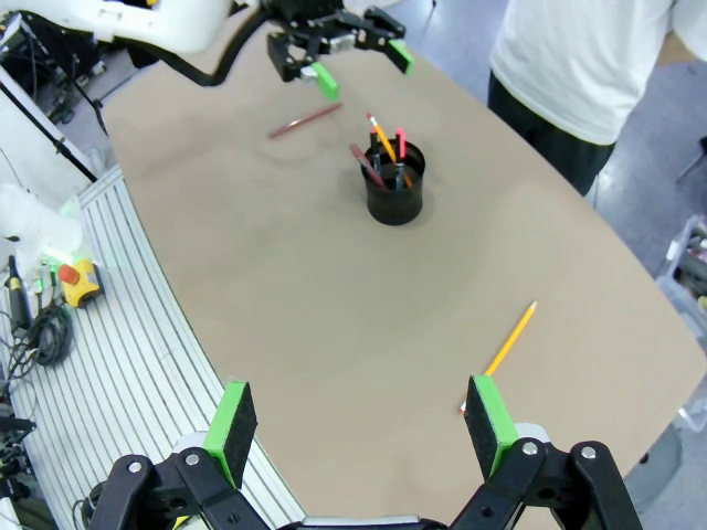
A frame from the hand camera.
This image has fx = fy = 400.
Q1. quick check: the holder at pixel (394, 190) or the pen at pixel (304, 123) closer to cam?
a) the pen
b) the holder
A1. b)

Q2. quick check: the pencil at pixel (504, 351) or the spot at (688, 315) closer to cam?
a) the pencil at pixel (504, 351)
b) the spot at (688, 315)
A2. a)

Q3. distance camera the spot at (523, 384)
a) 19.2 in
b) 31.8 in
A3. a)

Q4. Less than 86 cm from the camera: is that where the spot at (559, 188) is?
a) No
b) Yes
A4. b)

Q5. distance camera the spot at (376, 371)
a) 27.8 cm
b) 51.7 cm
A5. b)

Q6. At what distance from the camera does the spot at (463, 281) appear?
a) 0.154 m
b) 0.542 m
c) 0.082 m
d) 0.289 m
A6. b)

